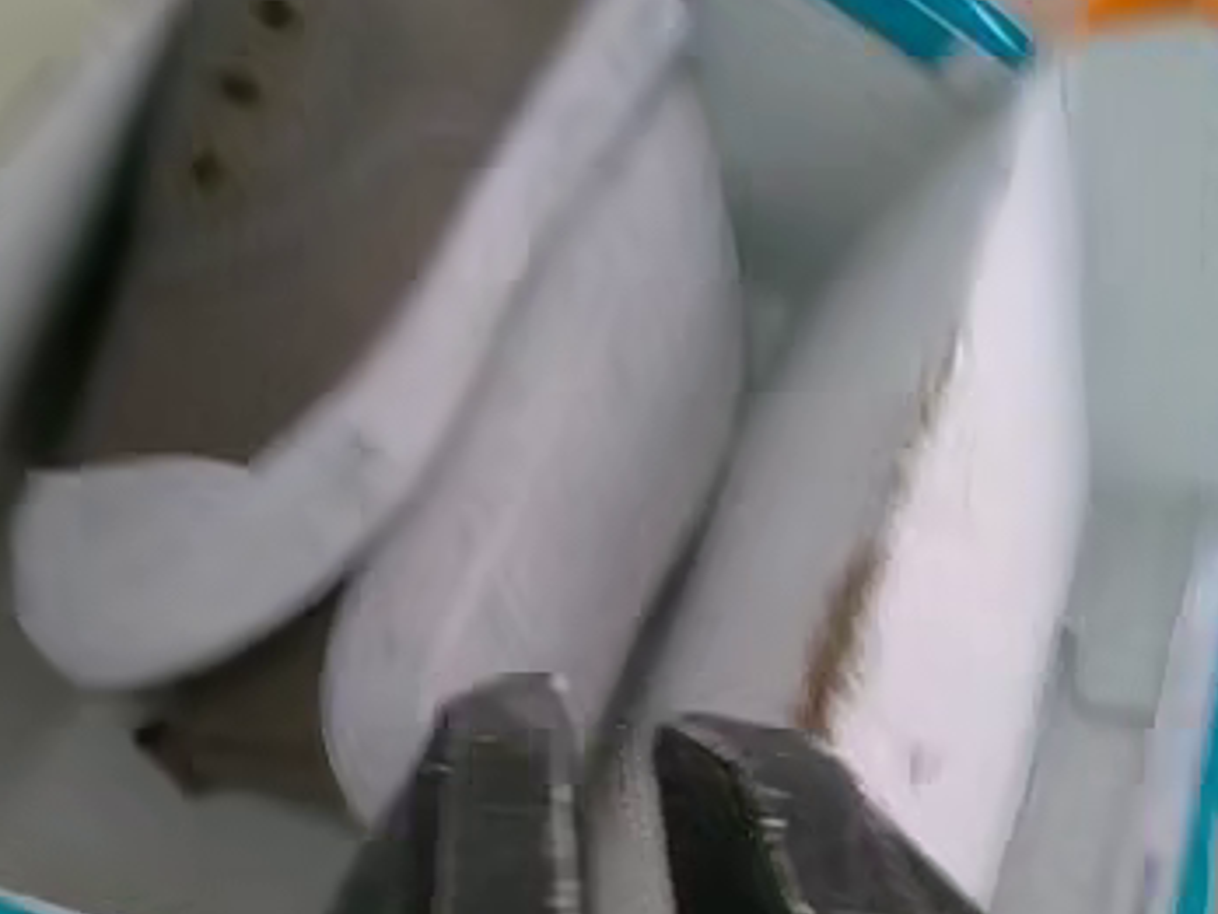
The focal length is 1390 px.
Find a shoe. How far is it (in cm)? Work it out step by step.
Pixel: (400, 75)
Edge pixels: (141, 149), (485, 358)
Apparent size = sqrt((485 - 141)^2 + (358 - 149)^2) = 403 px
Actual size: about 5.9 cm
Distance = focal length * actual size / apparent size = 1390 * 5.9 / 403 = 20.3 cm
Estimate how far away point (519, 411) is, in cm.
21.9
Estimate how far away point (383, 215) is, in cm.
20.3
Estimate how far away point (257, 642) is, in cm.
20.2
